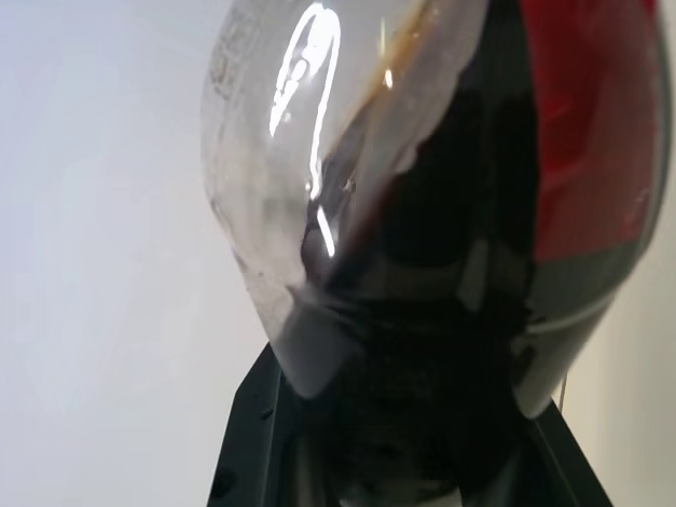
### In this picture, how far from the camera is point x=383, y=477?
Maybe 7.1 centimeters.

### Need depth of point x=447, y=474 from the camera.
Its depth is about 7.0 centimeters.

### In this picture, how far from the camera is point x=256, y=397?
The depth is 7.1 centimeters.

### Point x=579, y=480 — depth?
About 6.4 centimeters.

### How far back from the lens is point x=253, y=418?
6.8 centimeters.

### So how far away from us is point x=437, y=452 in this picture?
Somewhere near 6.8 centimeters.

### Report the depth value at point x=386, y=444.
Estimated at 6.7 centimeters.

